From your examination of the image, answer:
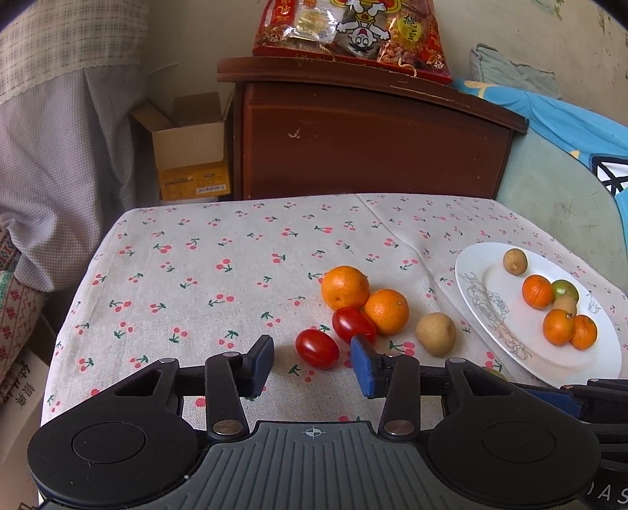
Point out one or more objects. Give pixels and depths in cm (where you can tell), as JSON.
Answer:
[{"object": "curtain", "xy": [58, 137]}, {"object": "open cardboard box", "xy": [192, 153], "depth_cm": 42.1}, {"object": "red snack bag", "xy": [353, 31], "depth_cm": 40.1}, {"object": "brown fruit", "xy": [435, 333], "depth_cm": 16.7}, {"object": "brown wooden cabinet", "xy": [372, 137], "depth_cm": 35.2}]

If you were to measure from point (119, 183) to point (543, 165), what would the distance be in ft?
2.231

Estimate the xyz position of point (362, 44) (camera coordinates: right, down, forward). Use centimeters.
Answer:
(8.9, -42.3, 42.2)

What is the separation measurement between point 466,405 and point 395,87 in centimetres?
36.0

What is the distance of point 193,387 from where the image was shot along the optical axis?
0.288 feet

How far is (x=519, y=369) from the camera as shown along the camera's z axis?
0.533 feet

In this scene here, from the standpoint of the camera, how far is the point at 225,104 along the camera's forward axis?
620 millimetres

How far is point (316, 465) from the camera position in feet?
0.155

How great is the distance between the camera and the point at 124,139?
35.9 centimetres

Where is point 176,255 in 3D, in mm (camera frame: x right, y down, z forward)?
(-119, -14, 233)

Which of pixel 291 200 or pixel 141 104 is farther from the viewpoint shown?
pixel 141 104

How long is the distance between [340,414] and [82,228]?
42.0cm

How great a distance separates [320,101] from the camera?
0.312 m

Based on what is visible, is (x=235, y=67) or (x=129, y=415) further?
(x=235, y=67)

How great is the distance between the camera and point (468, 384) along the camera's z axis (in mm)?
79

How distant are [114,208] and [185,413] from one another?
38.4 cm

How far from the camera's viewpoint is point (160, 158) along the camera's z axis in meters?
0.409

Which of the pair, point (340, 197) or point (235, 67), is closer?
point (235, 67)
